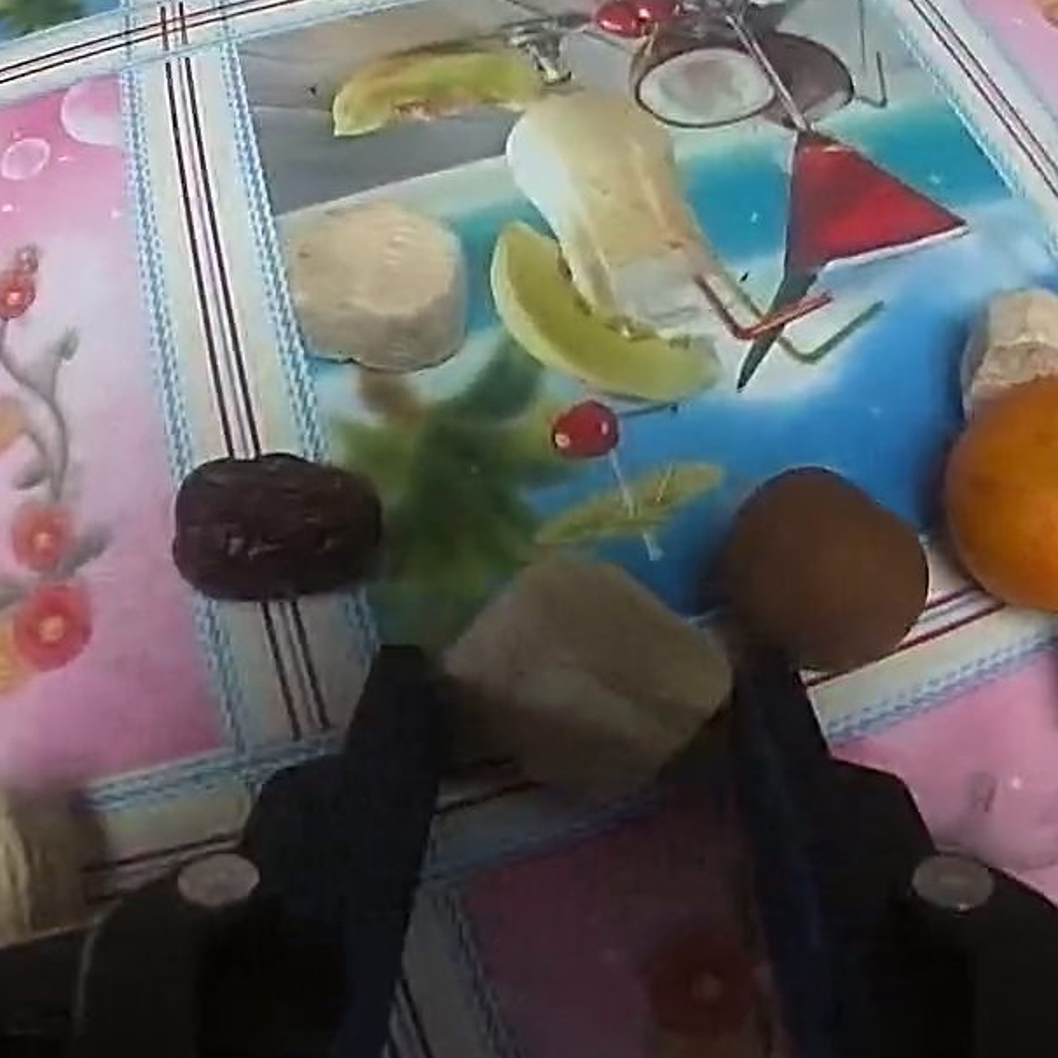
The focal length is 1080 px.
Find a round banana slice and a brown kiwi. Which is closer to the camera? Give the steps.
Round banana slice: pixel (379, 283), depth ≈ 14.6 cm
Brown kiwi: pixel (824, 568), depth ≈ 12.3 cm
Depths: 12.3 < 14.6
Closer to the camera: brown kiwi
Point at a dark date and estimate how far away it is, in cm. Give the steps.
Location: (274, 528)
Edges: (173, 529), (384, 529)
Apparent span = 384 - 173 = 211 px
Real span ≈ 2.6 cm
Distance from the camera = focal length × real span / apparent span = 1080 × 2.6 / 211 = 13.3 cm
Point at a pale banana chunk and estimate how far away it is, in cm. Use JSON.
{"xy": [589, 687], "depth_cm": 10.9}
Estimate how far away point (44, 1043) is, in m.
0.07
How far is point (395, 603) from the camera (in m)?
0.14
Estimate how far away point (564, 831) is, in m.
0.12
